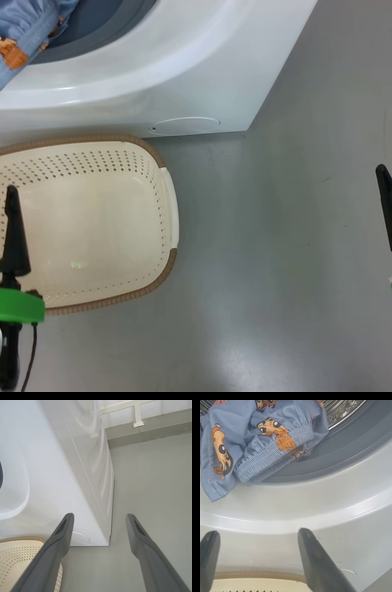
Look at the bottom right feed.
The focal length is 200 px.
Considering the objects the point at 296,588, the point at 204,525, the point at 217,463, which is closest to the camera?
the point at 217,463

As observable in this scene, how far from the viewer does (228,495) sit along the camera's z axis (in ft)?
0.80

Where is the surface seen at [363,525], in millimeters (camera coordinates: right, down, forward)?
(94, 42, 300)

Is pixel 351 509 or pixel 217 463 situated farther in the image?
pixel 351 509

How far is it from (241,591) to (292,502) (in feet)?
0.62

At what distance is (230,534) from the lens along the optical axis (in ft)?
0.88

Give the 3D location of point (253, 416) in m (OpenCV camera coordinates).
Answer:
(-0.047, -0.088, 0.216)

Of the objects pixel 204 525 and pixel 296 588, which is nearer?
pixel 204 525

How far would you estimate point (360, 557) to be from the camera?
0.36 m

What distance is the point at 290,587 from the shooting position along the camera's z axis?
343 mm

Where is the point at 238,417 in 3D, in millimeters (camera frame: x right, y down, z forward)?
(-61, -84, 206)

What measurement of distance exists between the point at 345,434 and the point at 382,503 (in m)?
0.10

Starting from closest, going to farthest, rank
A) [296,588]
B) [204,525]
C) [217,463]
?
[217,463] → [204,525] → [296,588]

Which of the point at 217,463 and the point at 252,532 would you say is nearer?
the point at 217,463

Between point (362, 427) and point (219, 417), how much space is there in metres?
0.17

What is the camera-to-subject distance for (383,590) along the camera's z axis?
19.75 inches

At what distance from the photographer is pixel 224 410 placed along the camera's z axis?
0.20 metres

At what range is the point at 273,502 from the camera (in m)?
0.26

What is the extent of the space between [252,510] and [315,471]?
9.7 centimetres

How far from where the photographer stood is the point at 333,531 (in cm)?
29.9

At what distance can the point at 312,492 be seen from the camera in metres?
0.27

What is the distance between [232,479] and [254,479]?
0.03 m

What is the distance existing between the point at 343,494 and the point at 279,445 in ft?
0.39
